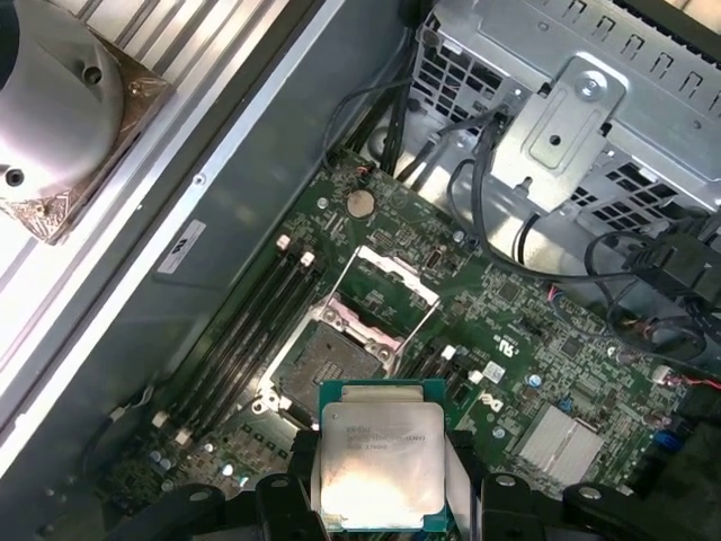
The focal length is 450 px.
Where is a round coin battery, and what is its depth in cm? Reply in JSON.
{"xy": [358, 203], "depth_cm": 32.0}
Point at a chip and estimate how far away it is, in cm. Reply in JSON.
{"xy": [381, 464], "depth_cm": 15.4}
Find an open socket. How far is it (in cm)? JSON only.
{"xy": [329, 363], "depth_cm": 31.5}
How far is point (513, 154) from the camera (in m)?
0.243
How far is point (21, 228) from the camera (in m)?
0.356
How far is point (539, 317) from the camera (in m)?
0.317
